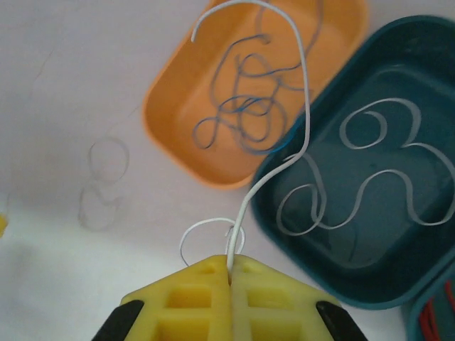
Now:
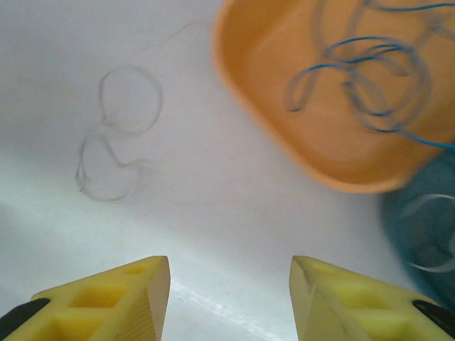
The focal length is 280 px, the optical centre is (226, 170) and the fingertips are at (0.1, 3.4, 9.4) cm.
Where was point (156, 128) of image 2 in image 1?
[126, 176]
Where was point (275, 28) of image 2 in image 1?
[190, 98]
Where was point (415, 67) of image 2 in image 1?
[274, 108]
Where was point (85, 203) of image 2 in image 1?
[85, 234]
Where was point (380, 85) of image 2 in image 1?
[255, 122]
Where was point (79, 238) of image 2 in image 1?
[83, 261]
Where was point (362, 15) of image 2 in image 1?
[239, 81]
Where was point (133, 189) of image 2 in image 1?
[113, 219]
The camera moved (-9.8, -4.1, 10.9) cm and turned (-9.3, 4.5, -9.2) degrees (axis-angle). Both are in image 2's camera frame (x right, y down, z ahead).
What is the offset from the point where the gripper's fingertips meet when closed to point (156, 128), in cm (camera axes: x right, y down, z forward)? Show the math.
In image 1: (126, 176)
Lens distortion: small
Corrected for the turn = (126, 176) rotated by (9.3, -4.5, 9.2) degrees = (103, 111)
Disparity in x = 103 − 156 = -53 px
Pixels from centre = 103 − 226 = -123 px
Depth = (focal length × move right − pixels from centre × move ahead) ÷ disparity = (280 × (-9.8) − (-123) × 10.9) ÷ (-53) = (-2744 − (-1340.7)) ÷ (-53) = -1403.3 ÷ (-53) = 26.5 cm
Right of the camera = (x − centre x) × depth ÷ focal length = (156 − 226) × 26.5 ÷ 280 = -6.6 cm
Down from the camera = (y − centre y) × depth ÷ focal length = (128 − 170) × 26.5 ÷ 280 = -4.0 cm
From the fingertips = (right, down, depth) − fingertips = (-6.6, -4.0, 26.5) − (0.1, 3.4, 9.4) = (-6.7, -7.4, 17.1) cm
Between the fingers? no
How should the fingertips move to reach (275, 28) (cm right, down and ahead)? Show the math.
In image 1: (190, 98)
Lens distortion: small
Corrected for the turn = (190, 98) rotated by (9.3, -4.5, 9.2) degrees = (181, 39)
Disparity in x = 181 − 275 = -94 px
Pixels from centre = 181 − 226 = -45 px
Depth = (focal length × move right − pixels from centre × move ahead) ÷ disparity = (280 × (-9.8) − (-45) × 10.9) ÷ (-94) = (-2744 − (-490.5)) ÷ (-94) = -2253.5 ÷ (-94) = 24.0 cm
Right of the camera = (x − centre x) × depth ÷ focal length = (275 − 226) × 24.0 ÷ 280 = 4.2 cm
Down from the camera = (y − centre y) × depth ÷ focal length = (28 − 170) × 24.0 ÷ 280 = -12.2 cm
From the fingertips = (right, down, depth) − fingertips = (4.2, -12.2, 24.0) − (0.1, 3.4, 9.4) = (4.1, -15.6, 14.6) cm
Between the fingers? no
